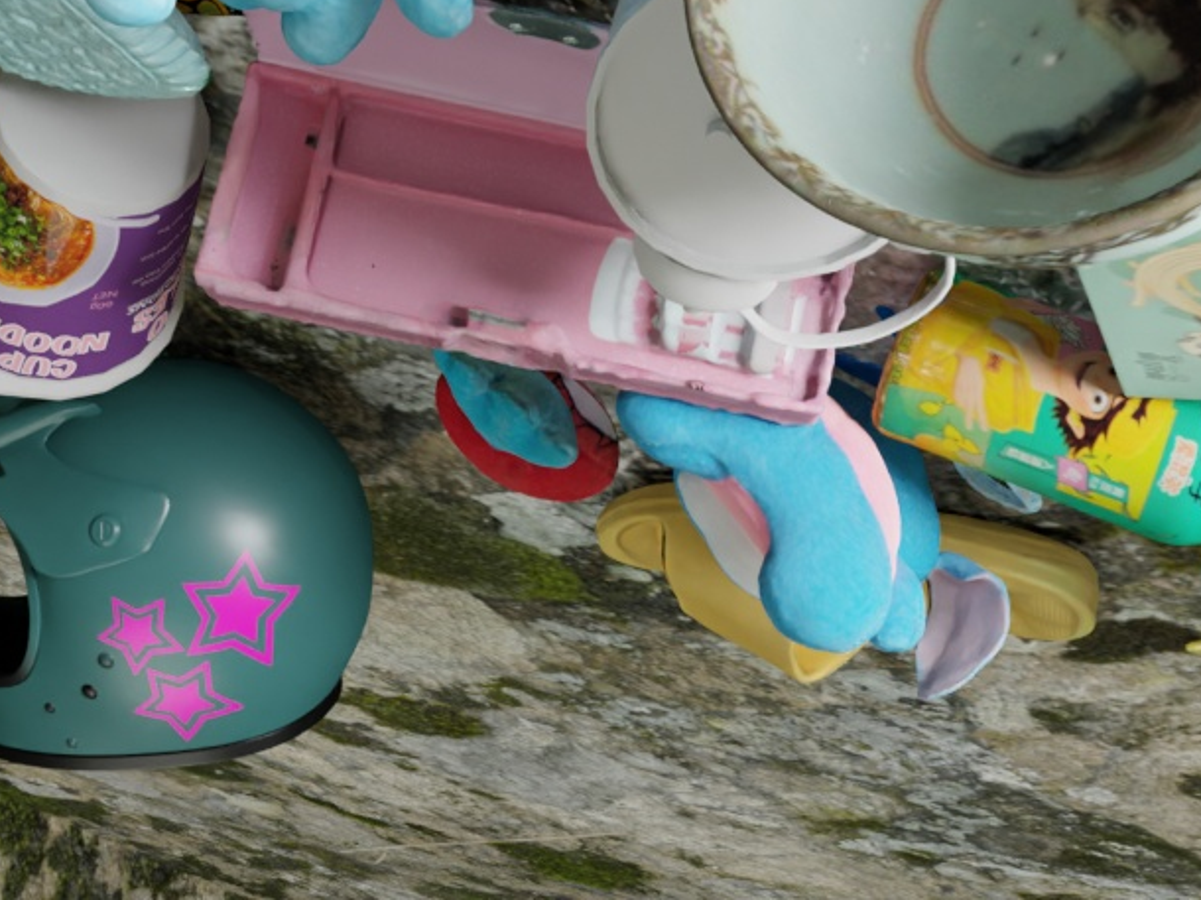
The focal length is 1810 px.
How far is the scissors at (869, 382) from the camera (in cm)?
75.5
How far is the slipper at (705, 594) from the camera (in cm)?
92.1
